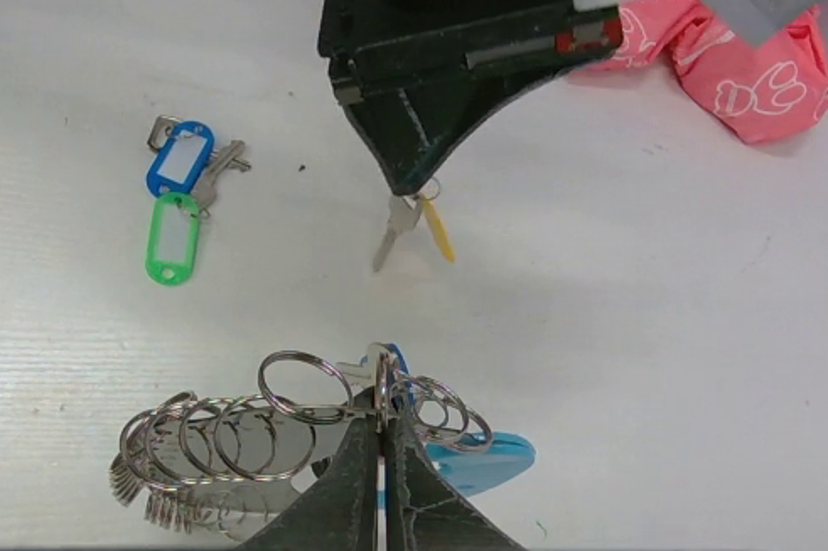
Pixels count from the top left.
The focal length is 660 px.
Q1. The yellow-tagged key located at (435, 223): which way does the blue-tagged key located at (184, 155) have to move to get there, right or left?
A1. right

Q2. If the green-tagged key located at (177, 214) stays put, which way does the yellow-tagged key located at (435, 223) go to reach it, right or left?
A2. left

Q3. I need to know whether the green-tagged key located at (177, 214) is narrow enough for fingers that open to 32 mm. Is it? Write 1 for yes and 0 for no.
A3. 1

